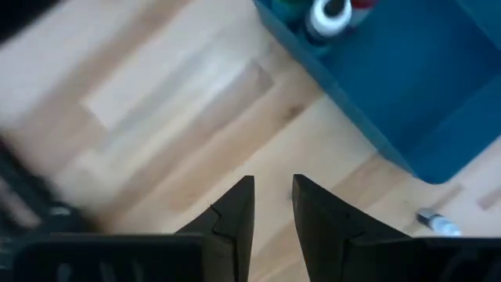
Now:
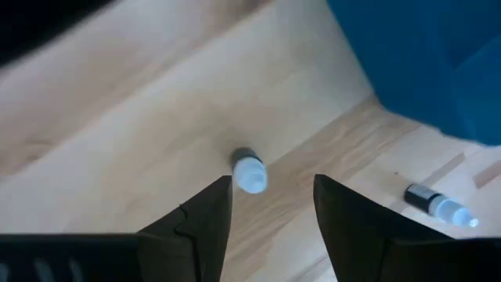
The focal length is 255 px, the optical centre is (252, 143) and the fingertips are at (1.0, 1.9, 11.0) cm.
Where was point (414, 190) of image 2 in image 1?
[421, 213]
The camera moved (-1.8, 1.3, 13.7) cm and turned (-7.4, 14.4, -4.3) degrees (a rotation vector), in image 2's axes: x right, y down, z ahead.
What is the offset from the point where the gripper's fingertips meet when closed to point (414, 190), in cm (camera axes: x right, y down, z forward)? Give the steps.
In image 1: (421, 213)
Lens distortion: small
With the camera's turn undone = (421, 213) rotated by (7.4, -14.4, 4.3) degrees = (334, 181)
Disparity in x = 334 - 414 = -80 px
Pixels from centre = 334 - 252 = 82 px
Depth = (focal length * move right - pixels from centre * move ahead) / disparity = (255 * (-1.8) - 82 * 13.7) / (-80) = (-459 - 1123.4) / (-80) = -1582.4 / (-80) = 19.8 cm
Right of the camera: about 12.8 cm
Down from the camera: about 3.7 cm
Offset = (right, down, depth) - fingertips = (12.8, 3.7, 19.8) - (1.0, 1.9, 11.0) = (11.8, 1.8, 8.8) cm
Between the fingers? no
